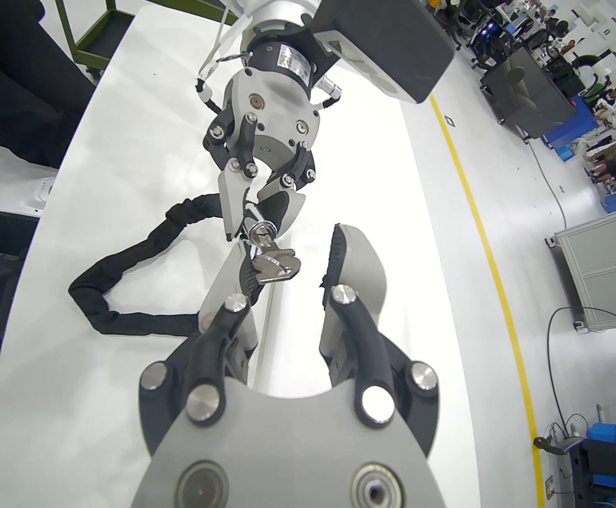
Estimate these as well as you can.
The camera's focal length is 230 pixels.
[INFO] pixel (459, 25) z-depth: 366.7 centimeters.
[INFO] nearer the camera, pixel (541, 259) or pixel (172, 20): Pixel (172, 20).
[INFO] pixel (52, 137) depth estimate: 45.4 centimeters.
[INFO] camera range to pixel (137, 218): 28.3 centimeters.
